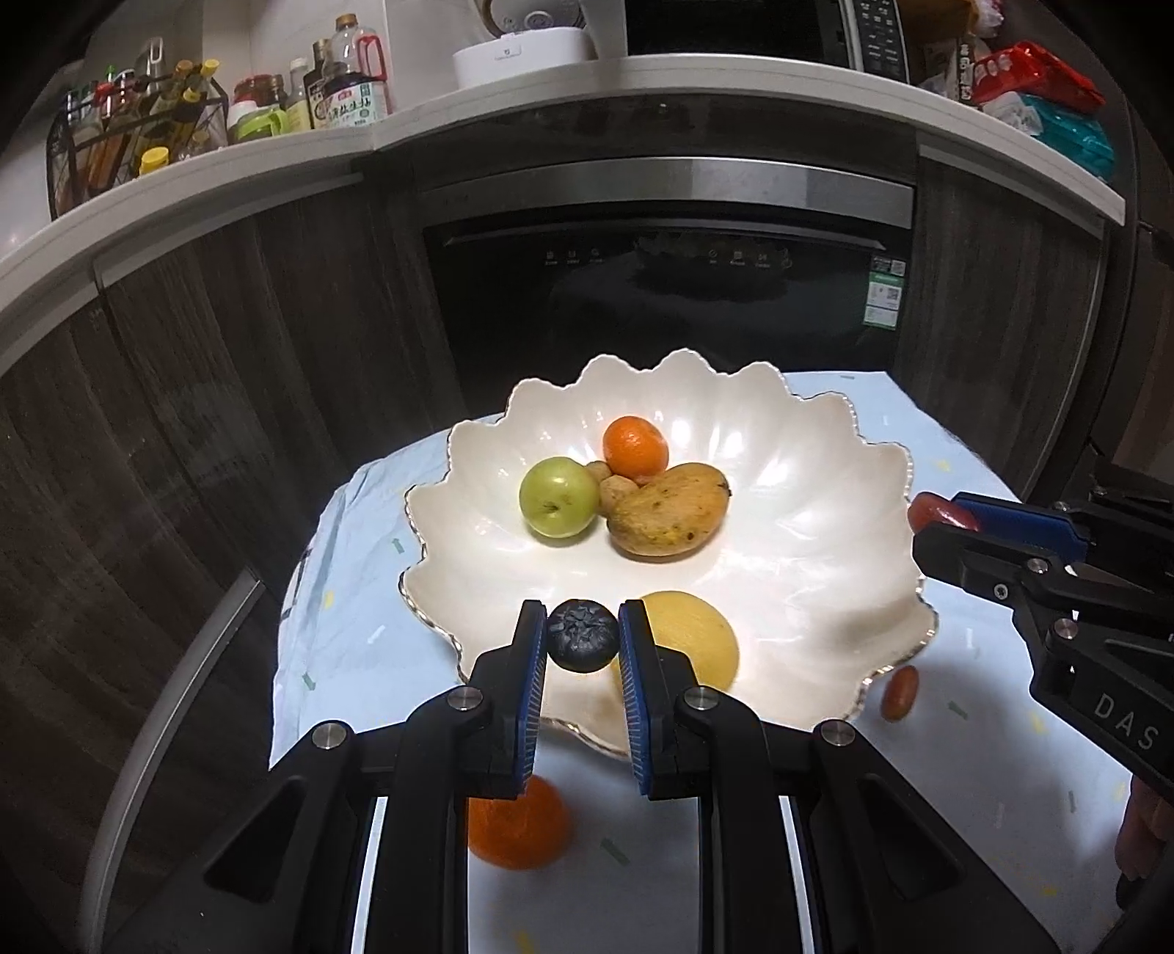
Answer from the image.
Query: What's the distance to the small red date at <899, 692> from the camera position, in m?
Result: 0.169m
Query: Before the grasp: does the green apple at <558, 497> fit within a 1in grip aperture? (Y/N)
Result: N
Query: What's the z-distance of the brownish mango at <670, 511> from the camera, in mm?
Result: 246mm
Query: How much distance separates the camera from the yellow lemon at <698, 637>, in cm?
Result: 16.5cm
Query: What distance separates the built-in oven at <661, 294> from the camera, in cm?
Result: 47.6cm
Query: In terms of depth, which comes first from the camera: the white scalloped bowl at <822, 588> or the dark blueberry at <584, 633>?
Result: the dark blueberry
